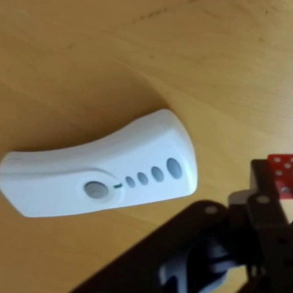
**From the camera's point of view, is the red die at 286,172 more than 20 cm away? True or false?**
false

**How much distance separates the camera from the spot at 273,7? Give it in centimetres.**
19.5 cm

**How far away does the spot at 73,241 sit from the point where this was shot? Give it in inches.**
13.1 in

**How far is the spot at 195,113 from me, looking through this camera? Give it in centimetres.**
24.2 cm

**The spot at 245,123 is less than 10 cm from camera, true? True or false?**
false

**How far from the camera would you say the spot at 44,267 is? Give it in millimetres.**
358 mm

